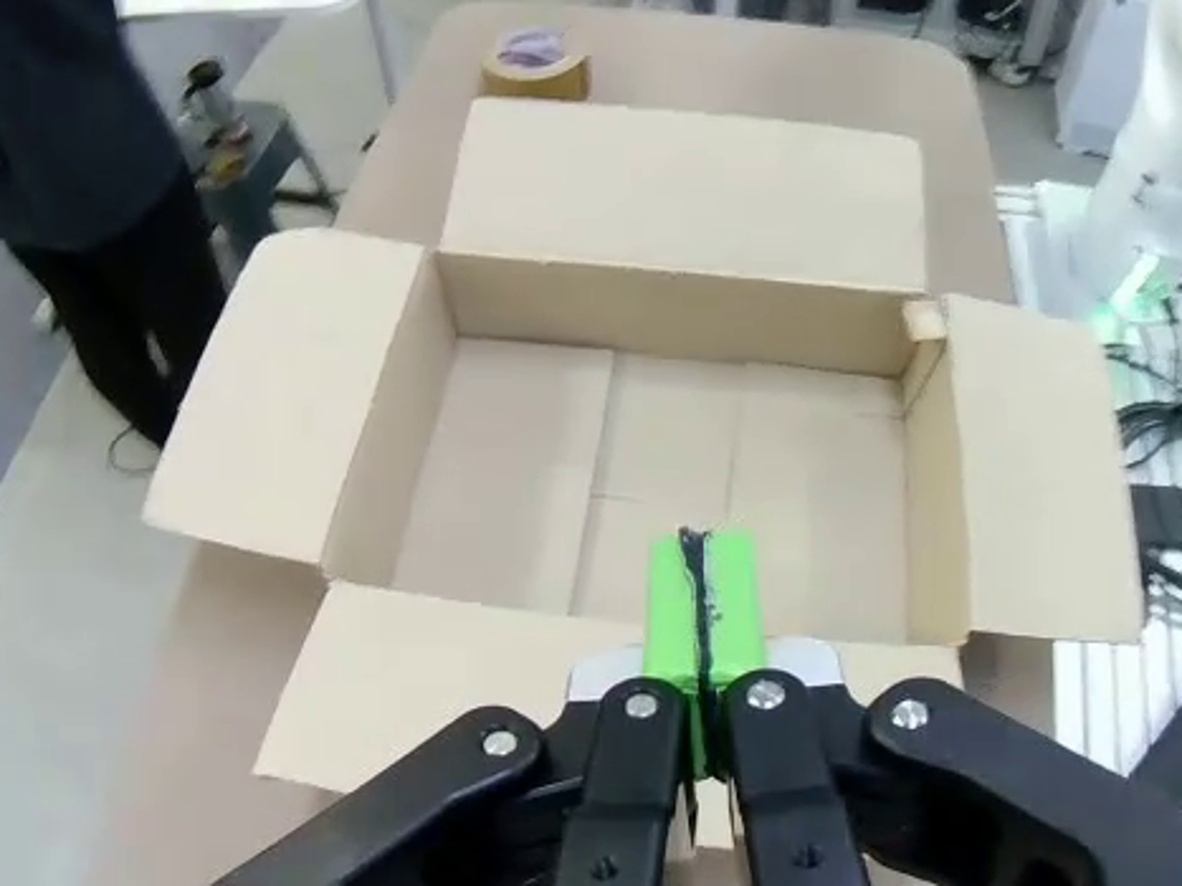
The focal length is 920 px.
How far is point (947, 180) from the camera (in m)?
0.822
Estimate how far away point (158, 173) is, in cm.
101.0
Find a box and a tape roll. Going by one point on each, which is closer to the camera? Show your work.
Box: at (669, 325), depth ~ 66.4 cm
Tape roll: at (532, 67), depth ~ 85.2 cm
Compare the depths: 66.4 < 85.2
Answer: box
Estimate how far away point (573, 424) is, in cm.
65.6
